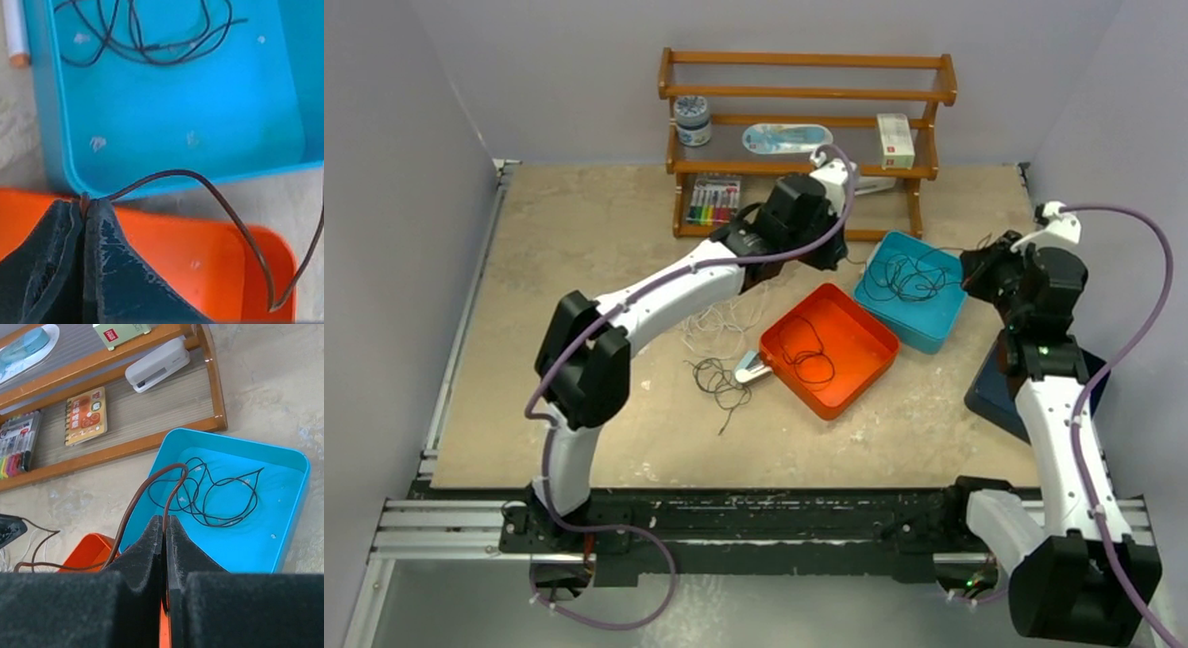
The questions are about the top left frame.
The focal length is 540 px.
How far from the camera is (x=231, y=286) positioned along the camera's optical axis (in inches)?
14.10

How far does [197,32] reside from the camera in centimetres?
36.8

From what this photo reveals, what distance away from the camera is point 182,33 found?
14.33 inches

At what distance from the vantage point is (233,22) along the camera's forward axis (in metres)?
0.378

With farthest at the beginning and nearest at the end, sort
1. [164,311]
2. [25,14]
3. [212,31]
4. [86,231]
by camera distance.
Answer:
1. [212,31]
2. [25,14]
3. [86,231]
4. [164,311]

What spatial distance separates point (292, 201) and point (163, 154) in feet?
0.332

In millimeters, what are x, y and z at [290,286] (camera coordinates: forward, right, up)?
(318, 71, -69)

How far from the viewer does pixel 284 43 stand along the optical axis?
391 millimetres

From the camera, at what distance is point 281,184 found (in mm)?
384

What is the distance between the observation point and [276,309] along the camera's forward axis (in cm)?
33.0

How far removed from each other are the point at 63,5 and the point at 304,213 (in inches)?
8.48

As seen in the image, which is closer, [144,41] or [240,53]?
[144,41]

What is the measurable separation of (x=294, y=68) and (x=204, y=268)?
0.500 feet

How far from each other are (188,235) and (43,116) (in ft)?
0.389

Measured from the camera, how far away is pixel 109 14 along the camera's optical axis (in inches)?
13.60

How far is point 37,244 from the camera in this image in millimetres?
106

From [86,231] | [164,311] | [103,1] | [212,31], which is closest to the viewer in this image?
[164,311]

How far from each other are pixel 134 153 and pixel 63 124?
0.075 meters

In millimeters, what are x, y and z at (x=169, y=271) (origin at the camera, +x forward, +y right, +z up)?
(345, 4, -68)

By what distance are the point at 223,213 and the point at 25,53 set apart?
0.164m

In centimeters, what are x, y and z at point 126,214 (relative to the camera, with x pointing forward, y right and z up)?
(33.7, -2.3, -3.2)

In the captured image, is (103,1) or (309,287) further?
(309,287)

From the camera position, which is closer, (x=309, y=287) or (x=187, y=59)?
(x=187, y=59)
